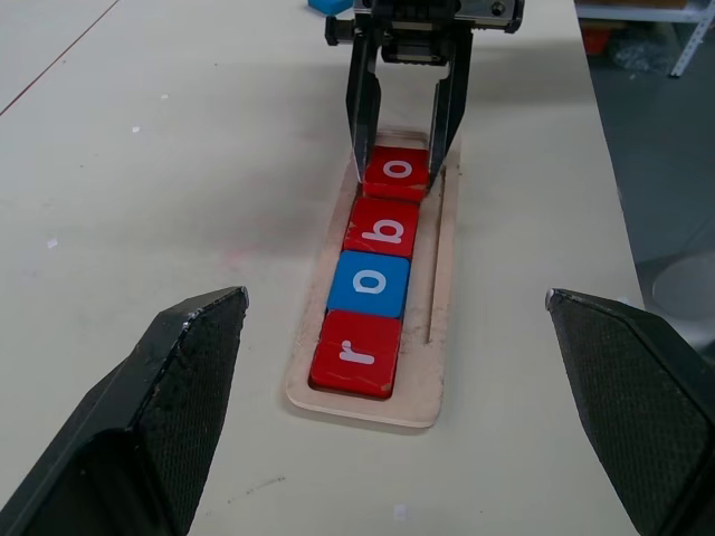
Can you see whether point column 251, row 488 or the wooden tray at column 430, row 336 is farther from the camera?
the wooden tray at column 430, row 336

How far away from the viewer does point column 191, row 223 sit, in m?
~0.221 meters

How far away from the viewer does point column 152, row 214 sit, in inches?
~8.8 inches

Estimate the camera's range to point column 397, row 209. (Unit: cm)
~21.9 centimeters

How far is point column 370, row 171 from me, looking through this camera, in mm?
~225 millimeters

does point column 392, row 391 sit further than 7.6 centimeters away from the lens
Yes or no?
yes

